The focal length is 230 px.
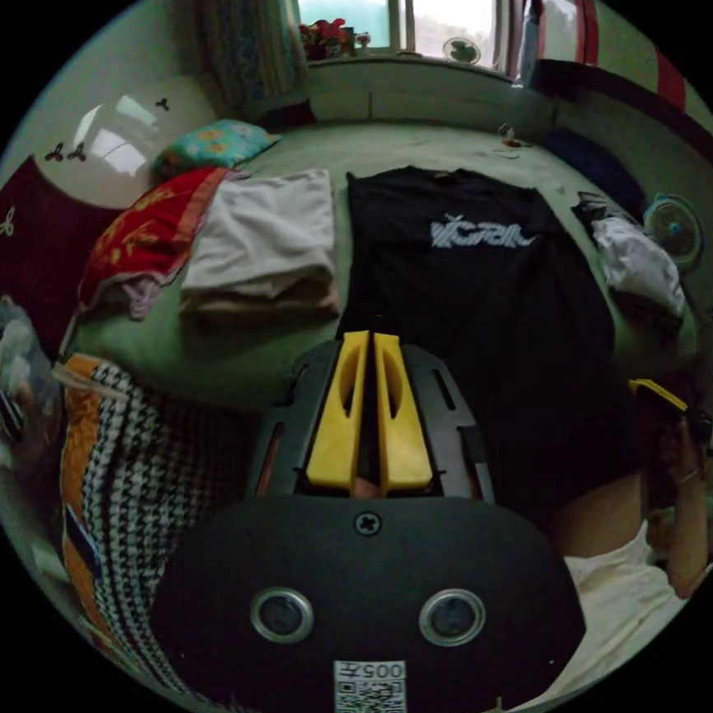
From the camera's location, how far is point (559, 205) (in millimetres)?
550

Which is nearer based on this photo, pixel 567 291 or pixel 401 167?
pixel 567 291

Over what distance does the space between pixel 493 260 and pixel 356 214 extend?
0.35m

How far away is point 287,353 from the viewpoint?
41.1 cm

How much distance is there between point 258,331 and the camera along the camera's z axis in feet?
1.38

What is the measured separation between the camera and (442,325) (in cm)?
39.7

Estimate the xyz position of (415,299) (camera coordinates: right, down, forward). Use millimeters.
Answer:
(112, -110, 424)

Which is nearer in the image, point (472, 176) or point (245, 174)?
point (472, 176)

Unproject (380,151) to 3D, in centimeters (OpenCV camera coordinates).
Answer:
(9.1, -92.5, 79.4)

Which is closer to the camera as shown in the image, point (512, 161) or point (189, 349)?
point (189, 349)

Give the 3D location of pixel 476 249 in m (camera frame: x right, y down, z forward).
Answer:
(0.281, -0.251, 0.463)

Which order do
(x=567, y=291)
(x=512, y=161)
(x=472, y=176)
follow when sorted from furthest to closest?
(x=512, y=161) > (x=472, y=176) > (x=567, y=291)

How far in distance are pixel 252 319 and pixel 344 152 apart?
0.97 m

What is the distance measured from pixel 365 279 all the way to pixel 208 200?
29.53 inches

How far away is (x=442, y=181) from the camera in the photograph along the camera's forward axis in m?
0.58

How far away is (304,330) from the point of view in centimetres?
41.9

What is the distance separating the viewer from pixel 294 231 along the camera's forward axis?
41.1cm

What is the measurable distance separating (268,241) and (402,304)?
0.29 meters

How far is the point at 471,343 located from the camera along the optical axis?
1.210ft

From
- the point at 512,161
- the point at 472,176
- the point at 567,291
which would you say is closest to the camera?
the point at 567,291

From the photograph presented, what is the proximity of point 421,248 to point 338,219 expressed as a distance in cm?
23.2

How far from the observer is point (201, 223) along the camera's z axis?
2.047 ft

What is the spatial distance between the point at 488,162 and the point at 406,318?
104.2 cm
